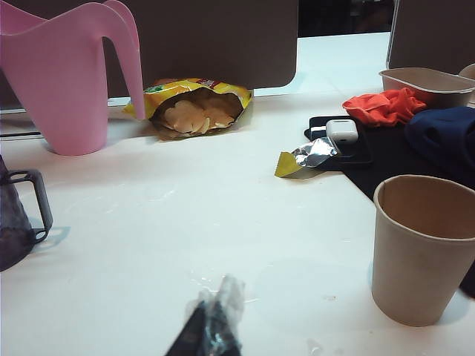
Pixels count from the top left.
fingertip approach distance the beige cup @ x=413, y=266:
101 millimetres
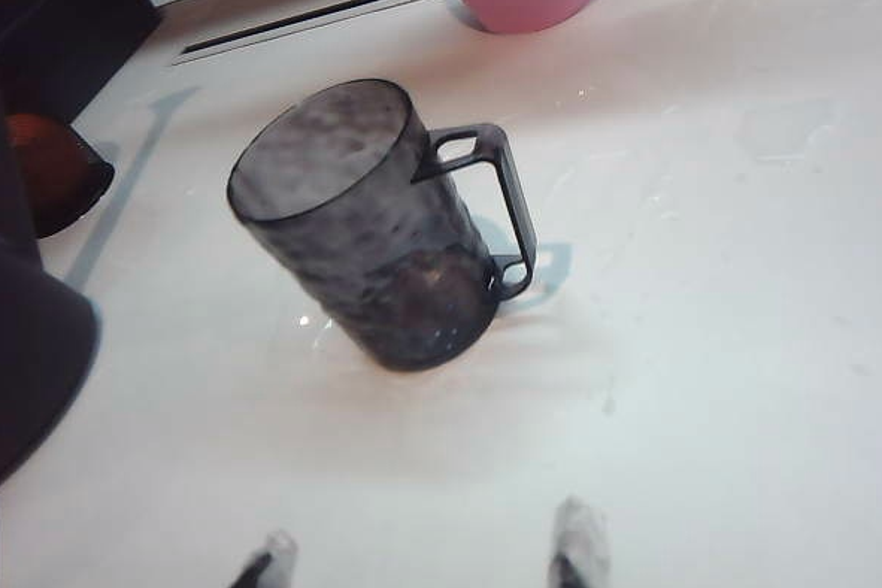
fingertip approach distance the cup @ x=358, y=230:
150 millimetres
